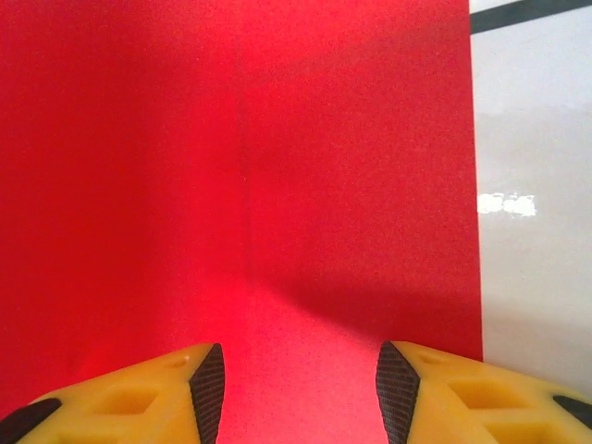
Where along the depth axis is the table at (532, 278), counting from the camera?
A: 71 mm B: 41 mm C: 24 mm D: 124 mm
A
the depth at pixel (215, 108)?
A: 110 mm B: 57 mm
A
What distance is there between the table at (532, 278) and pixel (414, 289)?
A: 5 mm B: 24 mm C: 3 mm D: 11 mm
B
